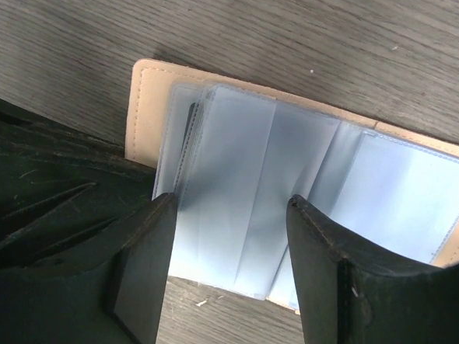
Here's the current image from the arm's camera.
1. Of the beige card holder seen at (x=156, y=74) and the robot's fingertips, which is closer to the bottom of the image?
the robot's fingertips
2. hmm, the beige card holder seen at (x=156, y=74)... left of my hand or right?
left
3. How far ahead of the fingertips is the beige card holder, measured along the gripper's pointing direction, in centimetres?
3.0 centimeters
